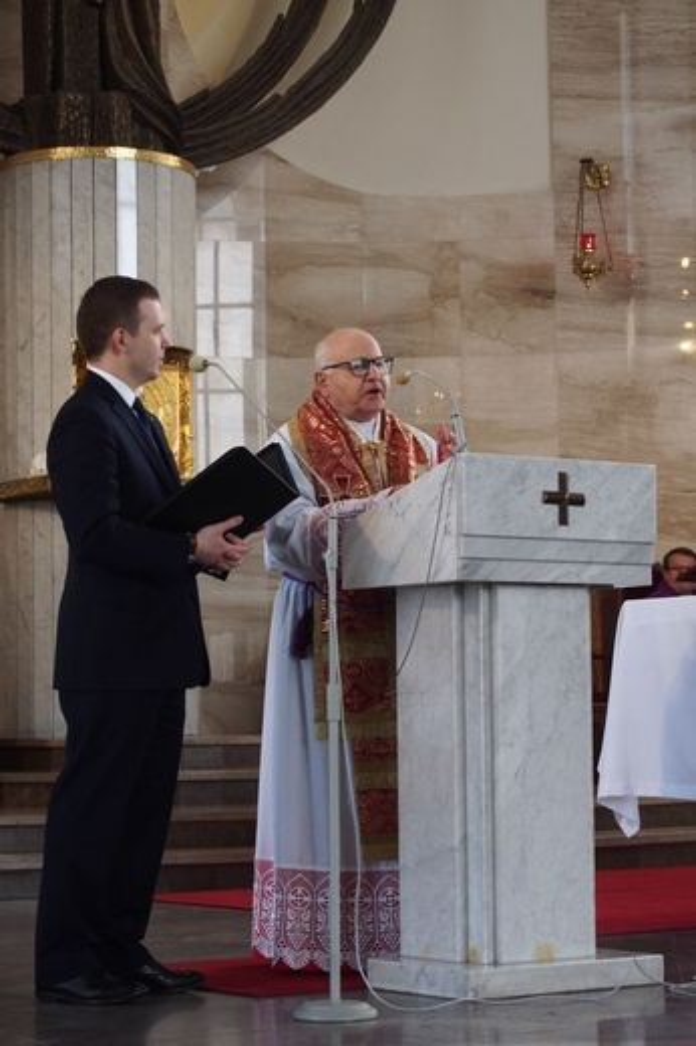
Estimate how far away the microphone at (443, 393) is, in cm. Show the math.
Opposite edges: (413, 368), (462, 452)
Physical size parallel to the image plane ≈ 23.6 cm
Size in pixels = √((462 - 413)² + (452 - 368)²) = 97 px
Focal length ≈ 2990 px
Depth = focal length × physical size / size in pixels = 2990 × 23.6 / 97 = 727.5 cm
